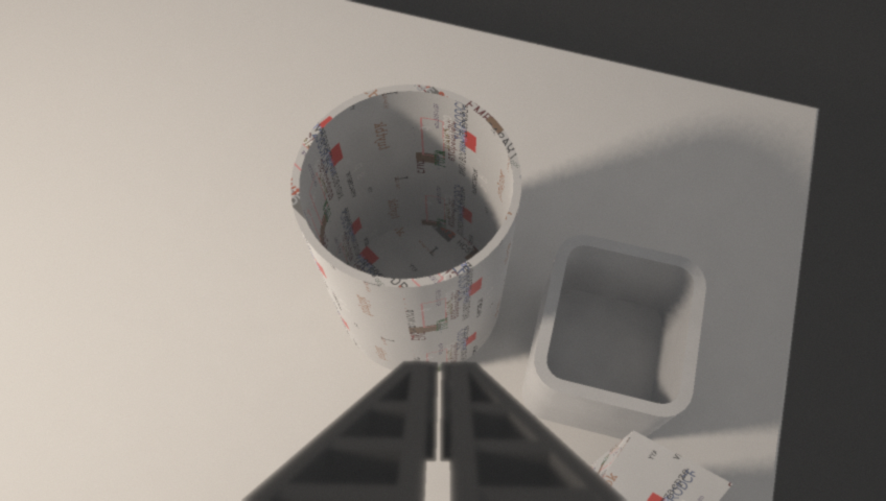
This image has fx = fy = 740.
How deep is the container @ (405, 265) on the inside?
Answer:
approx. 6.3 in
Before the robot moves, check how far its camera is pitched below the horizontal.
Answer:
approx. 66 deg
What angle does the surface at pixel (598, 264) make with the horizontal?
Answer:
approx. 90 deg
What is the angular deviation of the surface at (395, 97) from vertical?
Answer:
approx. 1 deg
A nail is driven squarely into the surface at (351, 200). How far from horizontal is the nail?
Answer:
approx. 0 deg
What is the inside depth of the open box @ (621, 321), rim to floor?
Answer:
approx. 2.8 in
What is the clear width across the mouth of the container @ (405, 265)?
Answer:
approx. 4.1 in
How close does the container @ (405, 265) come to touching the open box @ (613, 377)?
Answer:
approx. 1.0 in
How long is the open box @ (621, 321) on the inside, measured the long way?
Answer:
approx. 3.3 in
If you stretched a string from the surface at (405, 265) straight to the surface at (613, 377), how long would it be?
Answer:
approx. 6.3 in
